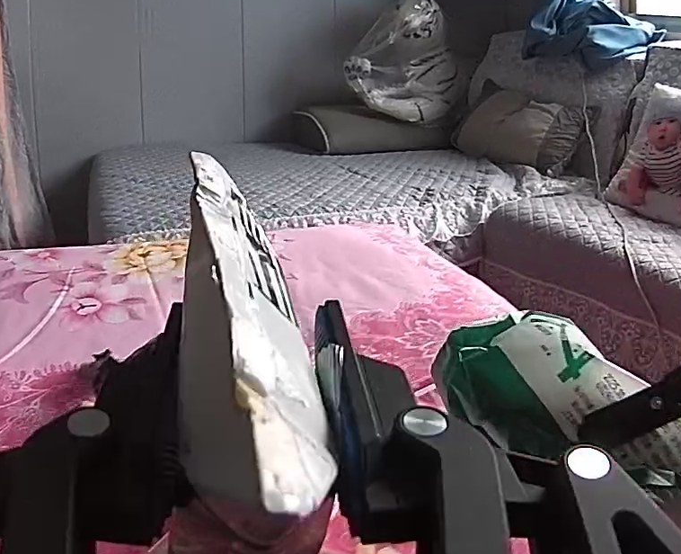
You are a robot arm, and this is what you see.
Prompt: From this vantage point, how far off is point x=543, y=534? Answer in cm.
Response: 7.2 cm

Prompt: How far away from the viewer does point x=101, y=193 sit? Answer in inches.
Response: 52.5 in

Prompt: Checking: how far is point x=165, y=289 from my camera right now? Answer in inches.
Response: 23.1 in

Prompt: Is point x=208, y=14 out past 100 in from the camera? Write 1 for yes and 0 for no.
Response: 0

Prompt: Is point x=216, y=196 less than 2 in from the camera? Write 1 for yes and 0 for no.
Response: 0

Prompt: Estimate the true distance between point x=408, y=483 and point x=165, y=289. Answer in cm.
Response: 54.4 cm

